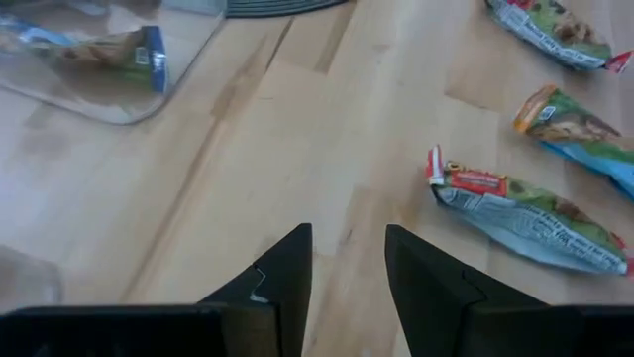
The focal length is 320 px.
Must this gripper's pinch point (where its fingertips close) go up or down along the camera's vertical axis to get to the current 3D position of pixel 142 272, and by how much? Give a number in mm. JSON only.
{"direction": "down", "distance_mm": 30}

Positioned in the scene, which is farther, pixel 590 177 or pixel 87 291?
pixel 590 177

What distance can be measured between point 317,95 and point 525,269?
173 mm

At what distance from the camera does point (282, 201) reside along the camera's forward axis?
7.72 inches

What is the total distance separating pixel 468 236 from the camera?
0.637ft

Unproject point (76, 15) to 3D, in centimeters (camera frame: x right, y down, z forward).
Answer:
(-19.1, -13.1, 25.0)

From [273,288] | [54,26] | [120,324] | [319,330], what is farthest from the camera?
[54,26]

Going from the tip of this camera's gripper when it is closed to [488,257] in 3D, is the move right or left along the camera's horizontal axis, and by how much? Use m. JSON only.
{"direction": "right", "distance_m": 0.091}

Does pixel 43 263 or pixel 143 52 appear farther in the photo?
pixel 143 52

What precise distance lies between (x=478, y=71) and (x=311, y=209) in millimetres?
176

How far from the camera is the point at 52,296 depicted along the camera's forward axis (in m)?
0.166

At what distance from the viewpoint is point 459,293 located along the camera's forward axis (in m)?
0.062

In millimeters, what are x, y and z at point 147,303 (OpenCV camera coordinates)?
(-94, 66, 173)

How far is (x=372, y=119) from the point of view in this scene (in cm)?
22.6

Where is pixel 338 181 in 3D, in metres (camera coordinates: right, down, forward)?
(0.012, 0.000, 0.204)

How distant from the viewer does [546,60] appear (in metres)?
0.262

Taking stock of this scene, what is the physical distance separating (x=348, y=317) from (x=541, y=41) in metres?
0.261

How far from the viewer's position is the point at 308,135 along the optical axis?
0.713ft

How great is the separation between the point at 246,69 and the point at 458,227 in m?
0.183

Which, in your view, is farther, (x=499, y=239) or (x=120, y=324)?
(x=499, y=239)

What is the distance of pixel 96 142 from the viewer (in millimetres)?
205

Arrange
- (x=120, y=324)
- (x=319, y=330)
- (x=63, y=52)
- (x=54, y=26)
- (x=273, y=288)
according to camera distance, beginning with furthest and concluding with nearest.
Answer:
(x=54, y=26) → (x=63, y=52) → (x=319, y=330) → (x=273, y=288) → (x=120, y=324)

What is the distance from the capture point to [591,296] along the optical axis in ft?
0.602

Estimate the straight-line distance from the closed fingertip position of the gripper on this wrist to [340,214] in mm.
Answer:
85

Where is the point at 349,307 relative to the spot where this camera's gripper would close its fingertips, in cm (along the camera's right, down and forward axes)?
(0.6, 4.9, 6.4)

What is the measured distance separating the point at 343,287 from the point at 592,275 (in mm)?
150

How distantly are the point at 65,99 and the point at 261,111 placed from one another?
0.134 meters
